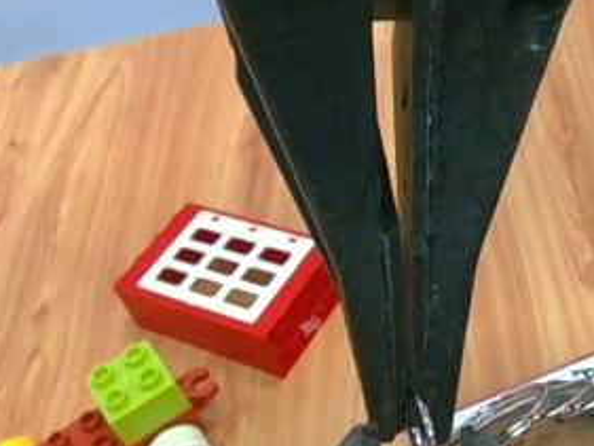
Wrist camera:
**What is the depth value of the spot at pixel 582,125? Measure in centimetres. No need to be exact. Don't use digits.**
fifty centimetres

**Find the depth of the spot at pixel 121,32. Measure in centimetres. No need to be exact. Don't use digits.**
seventy-nine centimetres

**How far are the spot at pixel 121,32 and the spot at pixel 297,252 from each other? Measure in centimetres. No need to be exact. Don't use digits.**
forty-one centimetres

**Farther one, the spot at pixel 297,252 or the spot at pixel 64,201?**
the spot at pixel 64,201

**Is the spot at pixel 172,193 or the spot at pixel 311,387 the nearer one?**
the spot at pixel 311,387

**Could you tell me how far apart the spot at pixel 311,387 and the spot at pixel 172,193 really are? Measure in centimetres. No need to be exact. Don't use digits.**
eighteen centimetres

